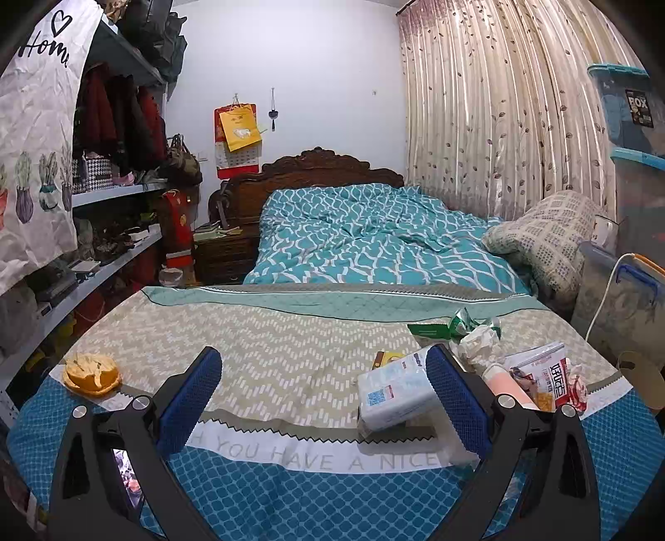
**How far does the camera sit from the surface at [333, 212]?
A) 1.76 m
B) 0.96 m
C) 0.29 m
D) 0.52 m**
A

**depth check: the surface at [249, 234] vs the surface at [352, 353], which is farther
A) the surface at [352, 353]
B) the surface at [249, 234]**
B

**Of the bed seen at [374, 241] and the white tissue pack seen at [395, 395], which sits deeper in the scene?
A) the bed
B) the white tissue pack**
A

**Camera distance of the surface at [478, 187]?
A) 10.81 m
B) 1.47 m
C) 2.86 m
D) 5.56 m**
B

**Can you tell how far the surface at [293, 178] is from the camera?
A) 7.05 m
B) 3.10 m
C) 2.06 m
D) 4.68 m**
C

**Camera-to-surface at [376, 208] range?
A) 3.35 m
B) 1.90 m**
B

